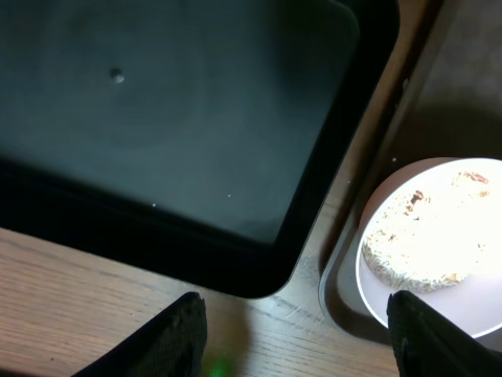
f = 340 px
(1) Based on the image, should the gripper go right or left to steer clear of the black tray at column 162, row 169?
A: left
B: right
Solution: B: right
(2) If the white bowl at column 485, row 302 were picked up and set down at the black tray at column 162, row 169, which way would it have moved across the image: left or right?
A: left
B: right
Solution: A: left
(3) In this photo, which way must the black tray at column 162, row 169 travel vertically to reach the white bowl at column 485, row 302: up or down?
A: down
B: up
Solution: A: down
